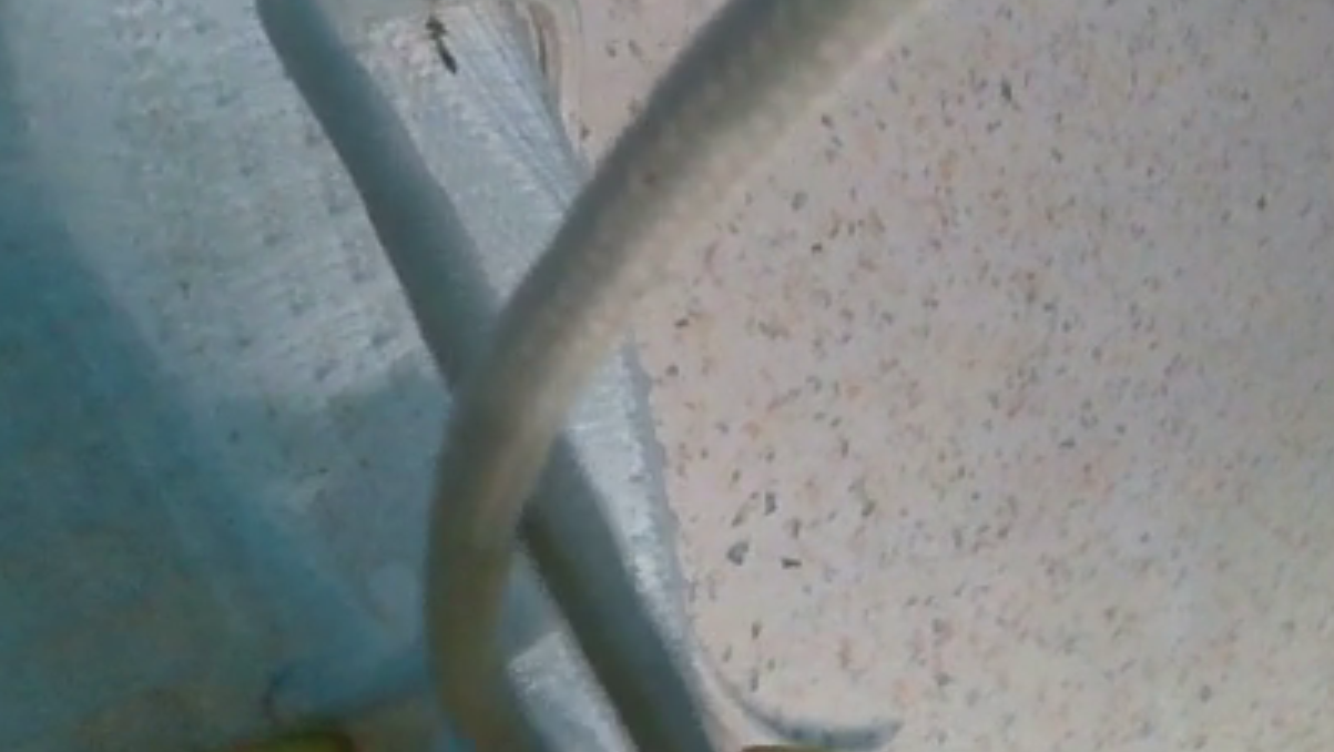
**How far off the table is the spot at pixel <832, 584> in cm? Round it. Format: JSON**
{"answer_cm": 0}

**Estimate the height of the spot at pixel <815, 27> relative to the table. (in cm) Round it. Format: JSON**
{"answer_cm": 9}

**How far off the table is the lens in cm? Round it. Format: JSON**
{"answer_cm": 12}

